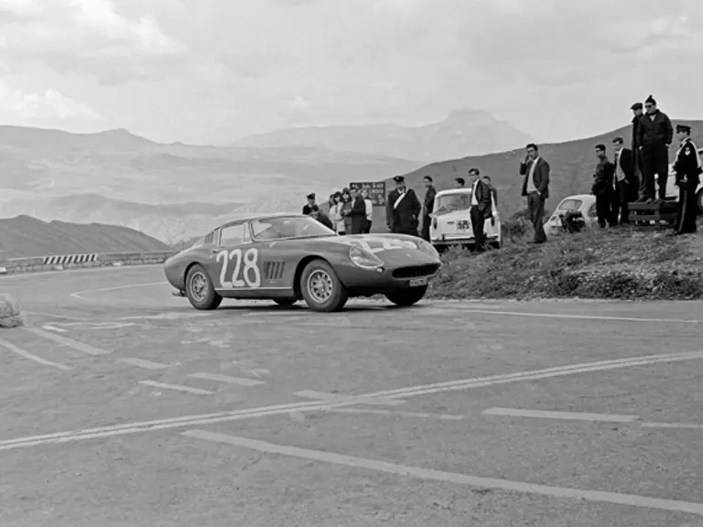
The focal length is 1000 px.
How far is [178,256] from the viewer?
16.1 meters

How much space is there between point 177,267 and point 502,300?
519cm

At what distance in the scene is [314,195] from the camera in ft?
70.7

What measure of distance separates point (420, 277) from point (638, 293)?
3106 millimetres

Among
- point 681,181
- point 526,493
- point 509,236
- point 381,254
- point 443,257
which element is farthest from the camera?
point 509,236

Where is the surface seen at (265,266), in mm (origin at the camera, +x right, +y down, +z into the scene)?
(-1215, 45, 14188)

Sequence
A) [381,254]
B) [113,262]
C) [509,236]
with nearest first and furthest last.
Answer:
[381,254], [509,236], [113,262]

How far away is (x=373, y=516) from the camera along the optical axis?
450cm

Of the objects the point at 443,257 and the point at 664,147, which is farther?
the point at 443,257

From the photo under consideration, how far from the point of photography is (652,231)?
57.2 ft

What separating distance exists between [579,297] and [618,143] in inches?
231

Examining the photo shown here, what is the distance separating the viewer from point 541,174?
60.3 ft

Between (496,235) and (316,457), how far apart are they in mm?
17056

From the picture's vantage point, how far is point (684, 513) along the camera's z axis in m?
4.30

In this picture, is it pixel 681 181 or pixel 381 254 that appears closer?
pixel 381 254

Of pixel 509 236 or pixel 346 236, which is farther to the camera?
pixel 509 236

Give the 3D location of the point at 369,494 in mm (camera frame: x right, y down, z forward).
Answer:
(87, 1125, 4863)

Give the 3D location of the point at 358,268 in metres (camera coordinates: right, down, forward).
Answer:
(0.09, 0.07, 12.91)

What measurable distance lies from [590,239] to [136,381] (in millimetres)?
10724

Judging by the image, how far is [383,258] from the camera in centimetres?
1315

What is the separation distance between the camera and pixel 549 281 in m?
15.3

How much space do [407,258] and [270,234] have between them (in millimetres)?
2325

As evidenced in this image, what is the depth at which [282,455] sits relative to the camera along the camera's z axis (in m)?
5.77
